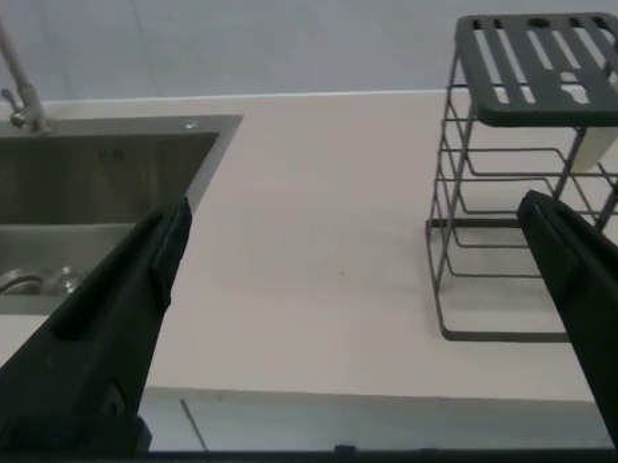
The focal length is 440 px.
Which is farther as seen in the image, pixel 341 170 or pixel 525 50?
pixel 341 170

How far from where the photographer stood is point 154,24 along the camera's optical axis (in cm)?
71.8

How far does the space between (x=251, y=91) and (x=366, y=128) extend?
24.1 centimetres

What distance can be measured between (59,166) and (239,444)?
54.6cm

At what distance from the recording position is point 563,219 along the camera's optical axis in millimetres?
112

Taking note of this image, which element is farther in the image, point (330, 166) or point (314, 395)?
point (330, 166)

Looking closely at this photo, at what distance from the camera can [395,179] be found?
1.763ft

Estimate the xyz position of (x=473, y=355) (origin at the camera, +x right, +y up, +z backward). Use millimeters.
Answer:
(129, -98, -338)

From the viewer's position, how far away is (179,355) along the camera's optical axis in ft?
1.182

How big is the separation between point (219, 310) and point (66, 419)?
334 mm

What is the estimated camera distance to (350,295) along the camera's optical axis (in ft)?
1.299

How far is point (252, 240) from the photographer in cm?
46.6

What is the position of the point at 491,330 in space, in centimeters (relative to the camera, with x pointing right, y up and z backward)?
(15.1, -8.1, -35.4)

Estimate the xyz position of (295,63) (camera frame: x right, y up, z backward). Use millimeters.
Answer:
(-22, 283, -741)

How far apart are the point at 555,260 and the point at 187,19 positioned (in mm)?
742

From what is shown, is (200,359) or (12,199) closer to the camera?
(200,359)

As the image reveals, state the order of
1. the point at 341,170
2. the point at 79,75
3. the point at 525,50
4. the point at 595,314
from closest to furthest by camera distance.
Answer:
the point at 595,314, the point at 525,50, the point at 341,170, the point at 79,75

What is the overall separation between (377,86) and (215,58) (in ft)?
0.909

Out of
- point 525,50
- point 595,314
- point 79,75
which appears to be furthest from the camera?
point 79,75

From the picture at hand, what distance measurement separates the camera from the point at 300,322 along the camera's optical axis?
37.7cm

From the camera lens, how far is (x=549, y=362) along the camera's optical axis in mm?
328

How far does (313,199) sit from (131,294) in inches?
16.86

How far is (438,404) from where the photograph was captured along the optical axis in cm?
31.8
